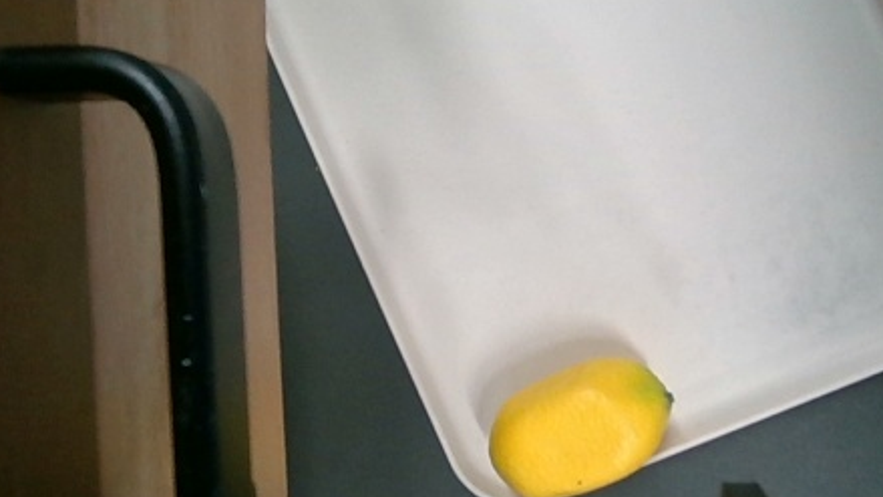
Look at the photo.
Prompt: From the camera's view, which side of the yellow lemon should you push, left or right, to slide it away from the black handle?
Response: Left.

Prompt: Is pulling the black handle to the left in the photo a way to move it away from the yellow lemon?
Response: Yes.

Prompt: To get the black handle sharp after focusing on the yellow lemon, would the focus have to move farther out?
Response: No.

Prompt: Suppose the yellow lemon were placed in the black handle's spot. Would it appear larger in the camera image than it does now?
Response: Yes.

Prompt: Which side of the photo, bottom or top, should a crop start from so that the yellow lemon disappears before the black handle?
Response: Bottom.

